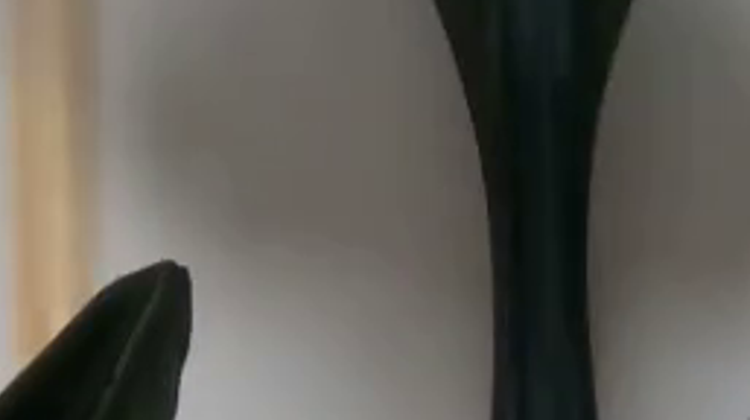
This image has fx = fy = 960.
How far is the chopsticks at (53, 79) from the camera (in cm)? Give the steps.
Real size ≈ 1.7 cm
Edge pixels: (9, 80), (94, 79)
Size in pixels = sqrt((94 - 9)^2 + (80 - 79)^2) = 85 px
Depth = focal length * real size / size in pixels = 960 * 1.7 / 85 = 19.2 cm
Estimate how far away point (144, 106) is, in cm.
18.1
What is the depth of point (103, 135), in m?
0.183
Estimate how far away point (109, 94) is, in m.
0.181
